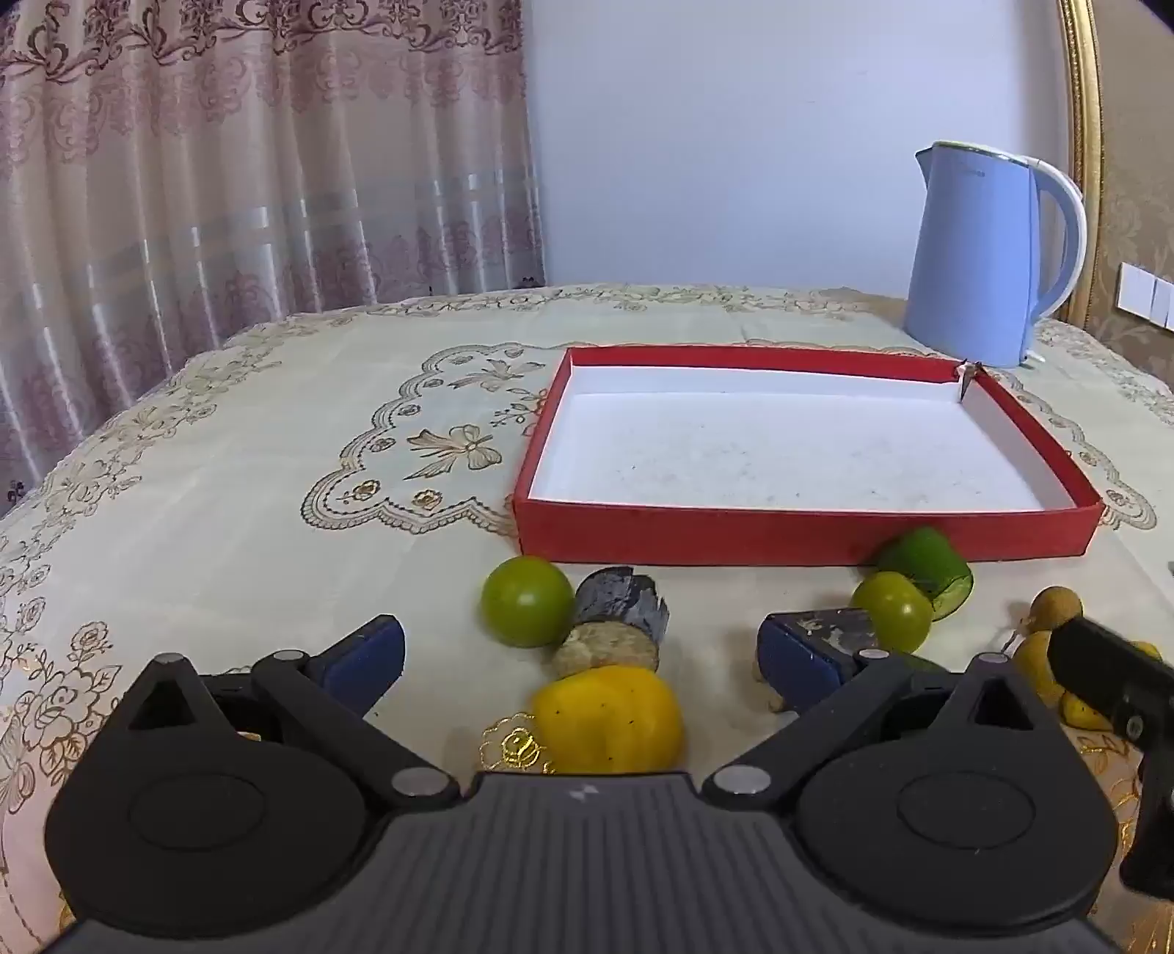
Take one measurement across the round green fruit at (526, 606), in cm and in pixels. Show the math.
Actual span ≈ 3.4 cm
Edge pixels: (522, 646), (532, 556)
Apparent span = √((532 - 522)² + (646 - 556)²) = 91 px
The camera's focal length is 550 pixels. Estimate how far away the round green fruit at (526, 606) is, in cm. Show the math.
Depth = focal length · actual span / apparent span = 550 · 3.4 / 91 = 20.5 cm
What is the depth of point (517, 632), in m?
0.194
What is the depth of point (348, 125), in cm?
79.9
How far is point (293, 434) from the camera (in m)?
0.377
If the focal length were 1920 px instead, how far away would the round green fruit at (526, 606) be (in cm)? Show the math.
Depth = focal length · actual span / apparent span = 1920 · 3.4 / 91 = 71.7 cm
